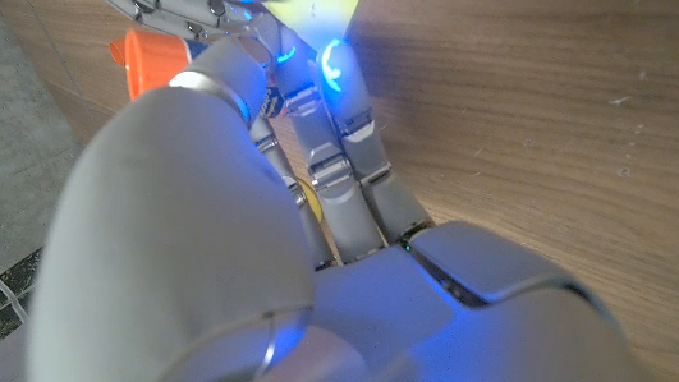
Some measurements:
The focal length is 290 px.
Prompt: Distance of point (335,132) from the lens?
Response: It's roughly 13.9 centimetres from the lens.

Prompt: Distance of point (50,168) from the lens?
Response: It's roughly 71.0 centimetres from the lens.

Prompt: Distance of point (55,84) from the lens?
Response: It's roughly 60.2 centimetres from the lens.

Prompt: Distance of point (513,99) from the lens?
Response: It's roughly 17.4 centimetres from the lens.

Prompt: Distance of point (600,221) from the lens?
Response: It's roughly 18.6 centimetres from the lens.

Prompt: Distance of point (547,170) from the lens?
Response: It's roughly 18.5 centimetres from the lens.

